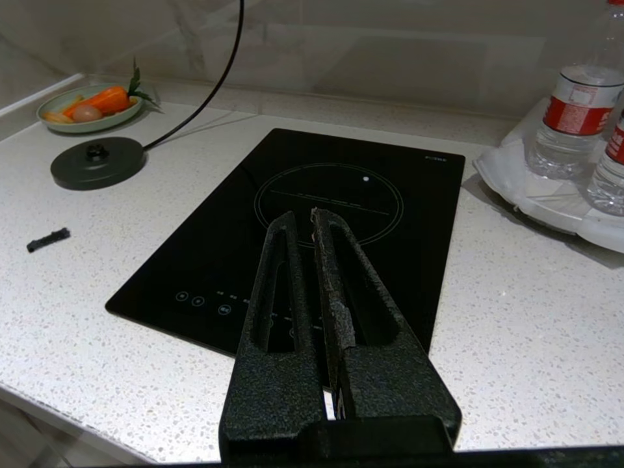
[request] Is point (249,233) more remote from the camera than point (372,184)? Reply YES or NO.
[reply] NO
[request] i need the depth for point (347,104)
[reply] 71.2cm
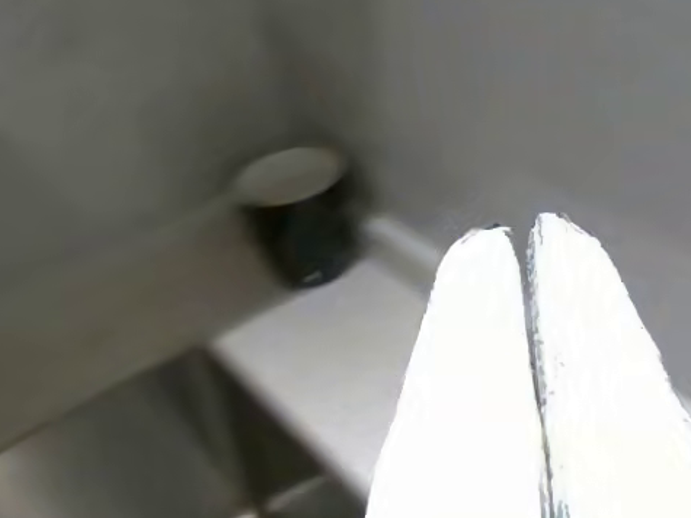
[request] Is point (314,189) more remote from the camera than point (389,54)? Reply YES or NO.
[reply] YES
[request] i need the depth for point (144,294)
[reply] 85.1cm
